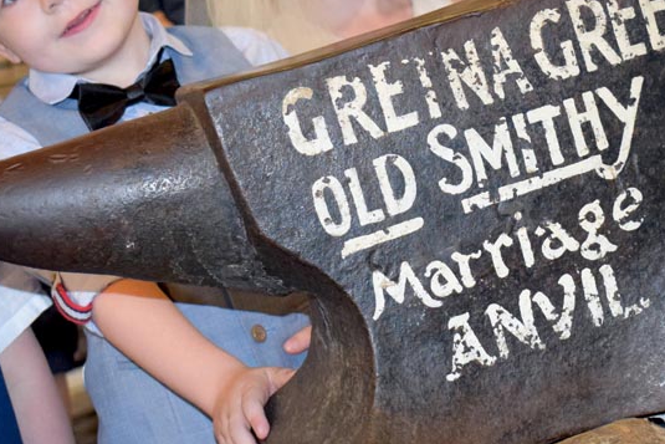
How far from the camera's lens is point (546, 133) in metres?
1.32

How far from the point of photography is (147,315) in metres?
1.61

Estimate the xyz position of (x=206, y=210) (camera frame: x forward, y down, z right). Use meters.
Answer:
(1.29, -0.01, -0.13)

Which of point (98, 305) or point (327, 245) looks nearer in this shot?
point (327, 245)

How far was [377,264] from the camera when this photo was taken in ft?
4.27

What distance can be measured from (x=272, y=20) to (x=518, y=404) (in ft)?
3.45

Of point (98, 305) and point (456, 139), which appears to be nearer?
point (456, 139)

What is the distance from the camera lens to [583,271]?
137 centimetres

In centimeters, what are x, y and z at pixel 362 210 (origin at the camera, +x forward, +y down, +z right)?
(128, -1, 3)

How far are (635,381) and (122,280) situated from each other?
25.5 inches

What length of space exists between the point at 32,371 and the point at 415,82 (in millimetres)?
819

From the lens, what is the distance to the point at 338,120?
1.26m

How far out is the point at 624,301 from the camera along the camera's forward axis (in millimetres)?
1388

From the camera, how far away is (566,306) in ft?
4.49

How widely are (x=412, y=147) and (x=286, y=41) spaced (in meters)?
0.97

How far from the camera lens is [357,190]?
1.28 metres

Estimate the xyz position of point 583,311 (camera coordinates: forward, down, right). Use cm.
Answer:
(137, 10, 27)

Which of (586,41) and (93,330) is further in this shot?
(93,330)

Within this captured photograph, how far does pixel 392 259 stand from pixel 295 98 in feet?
0.64

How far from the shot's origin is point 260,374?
5.04 ft

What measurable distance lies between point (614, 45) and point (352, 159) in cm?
31
